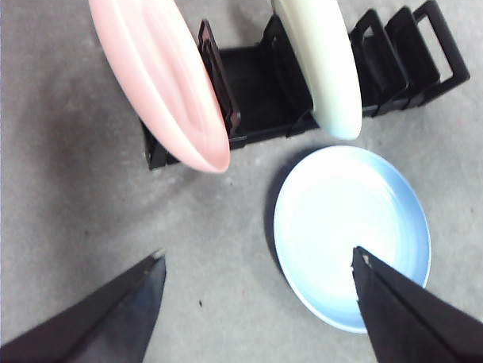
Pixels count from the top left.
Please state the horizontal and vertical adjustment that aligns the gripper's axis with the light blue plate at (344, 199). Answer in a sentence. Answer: Move 10.1 centimetres to the right and 11.3 centimetres down.
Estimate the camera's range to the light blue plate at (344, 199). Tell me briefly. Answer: Close to 43.6 centimetres.
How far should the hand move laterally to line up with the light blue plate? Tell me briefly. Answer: Looks like 10.1 centimetres to the right.
